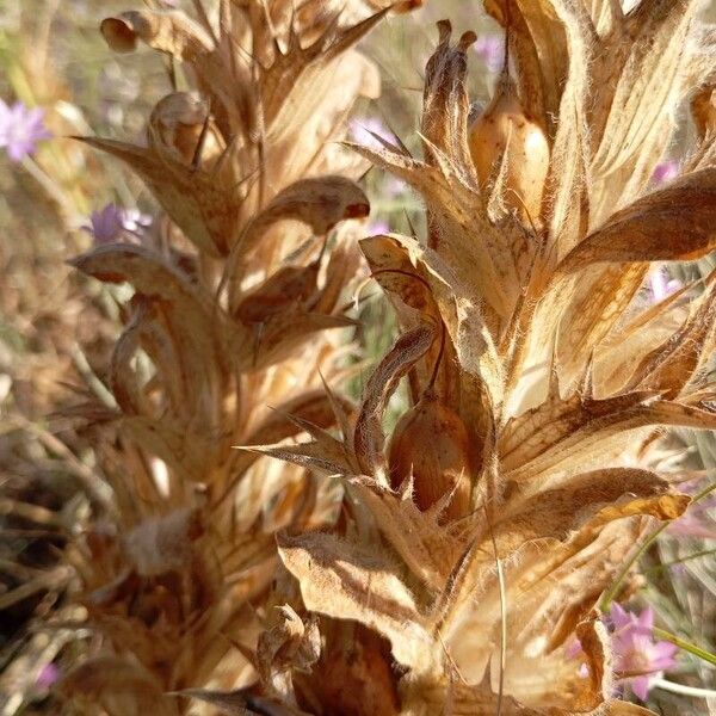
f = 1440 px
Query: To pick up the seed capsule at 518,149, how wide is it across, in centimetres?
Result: 1.1 cm.
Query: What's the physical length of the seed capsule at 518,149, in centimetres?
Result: 2.0 cm.
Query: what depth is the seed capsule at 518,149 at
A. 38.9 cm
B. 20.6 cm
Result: B.
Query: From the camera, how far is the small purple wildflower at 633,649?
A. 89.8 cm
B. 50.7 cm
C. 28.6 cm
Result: C.
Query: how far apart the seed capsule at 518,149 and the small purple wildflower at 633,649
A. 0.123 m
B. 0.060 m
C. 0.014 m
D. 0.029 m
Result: A.
